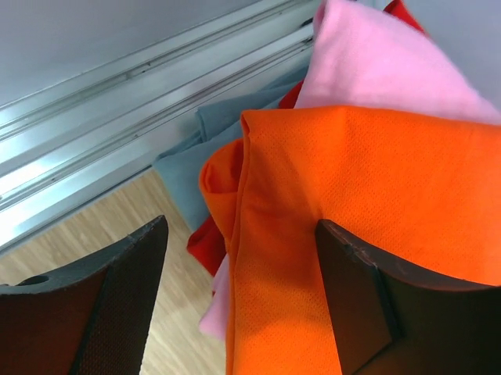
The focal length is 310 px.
**How far across, left or right, is the orange cloth seen at (409, 181) from the jaws (inches)?**
3.2 in right.

**Question for the scene: gripper goes 1.5 in ahead in its facing direction — is the orange cloth seen at (409, 181) still beyond it? (yes/no)**
No.

